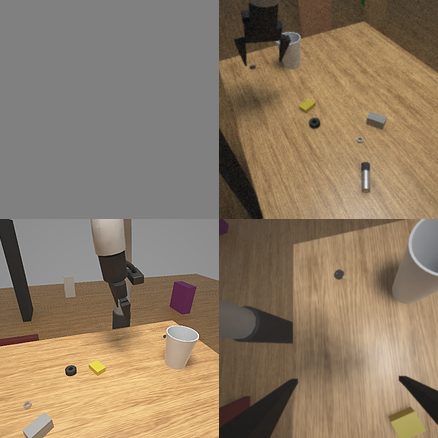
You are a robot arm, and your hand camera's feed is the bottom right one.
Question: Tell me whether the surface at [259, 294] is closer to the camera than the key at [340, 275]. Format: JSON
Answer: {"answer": false}

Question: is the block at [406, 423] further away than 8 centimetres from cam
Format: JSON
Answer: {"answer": true}

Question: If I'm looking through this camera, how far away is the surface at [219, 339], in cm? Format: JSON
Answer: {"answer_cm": 157.8}

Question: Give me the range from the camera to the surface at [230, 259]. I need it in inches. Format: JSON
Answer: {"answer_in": 69.3}

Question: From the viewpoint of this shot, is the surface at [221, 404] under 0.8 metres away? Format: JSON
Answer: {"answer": false}

